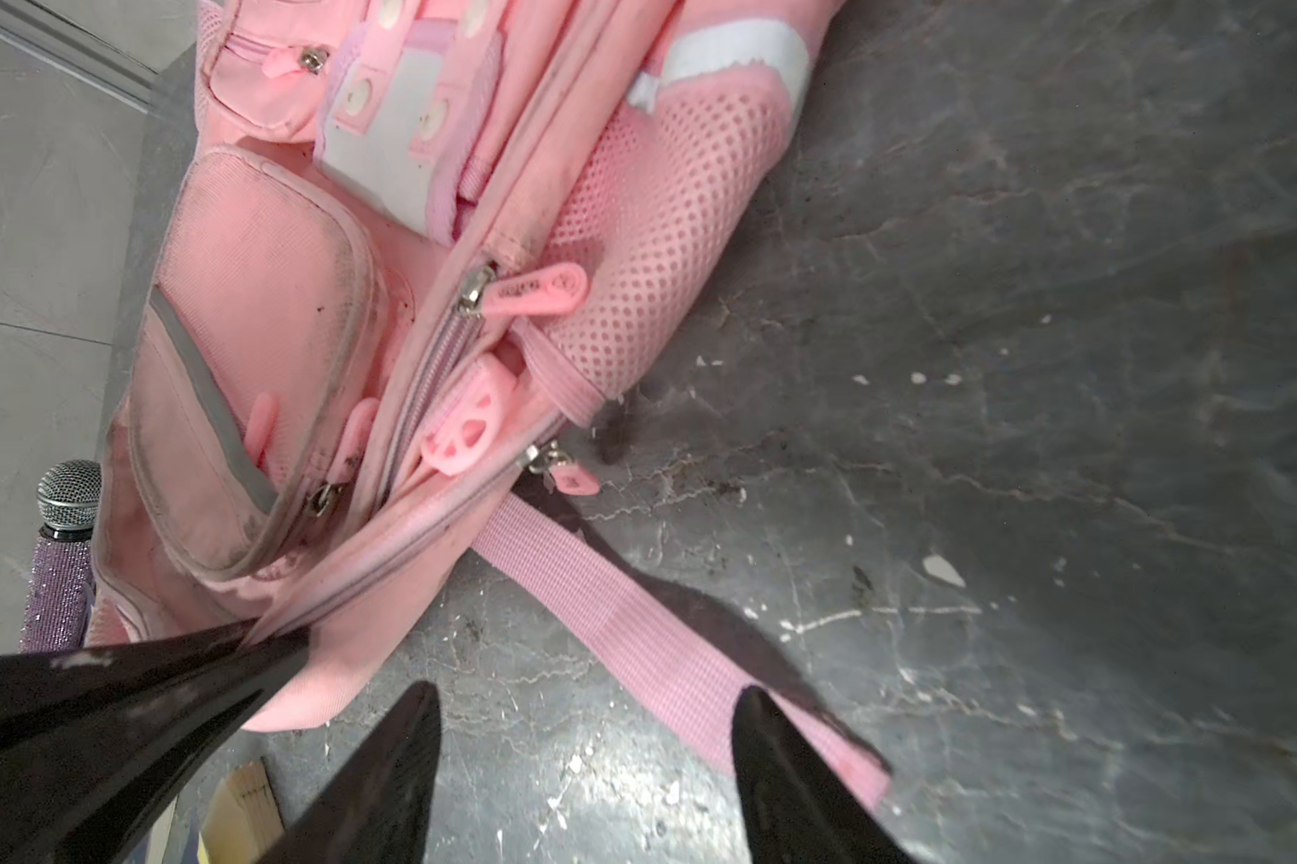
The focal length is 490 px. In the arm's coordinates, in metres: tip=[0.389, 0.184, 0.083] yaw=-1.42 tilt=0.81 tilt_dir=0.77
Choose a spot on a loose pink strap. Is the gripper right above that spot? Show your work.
Loose pink strap: at (599, 594)
Where the gripper would land: (718, 633)
Gap right in the picture ≈ -0.042 m
Gap up in the picture ≈ 0.008 m
Picture right, in the arm's axes = (cos(yaw), sin(yaw)) = (cos(-1.42), sin(-1.42)) = (0.150, -0.989)
Picture up, in the arm's axes = (-sin(yaw), cos(yaw)) = (0.989, 0.150)
Move = gap right × picture right + gap up × picture up = -0.042 × (0.150, -0.989) + 0.008 × (0.989, 0.150) = (0.002, 0.043) m
Goal = tip + move = (0.389, 0.184) + (0.002, 0.043) = (0.391, 0.227) m
Distance to move = √(0.002² + 0.043²) = 0.043 m
Lined up (within 0.02 m)? 0.043 ≥ 0.02, so no
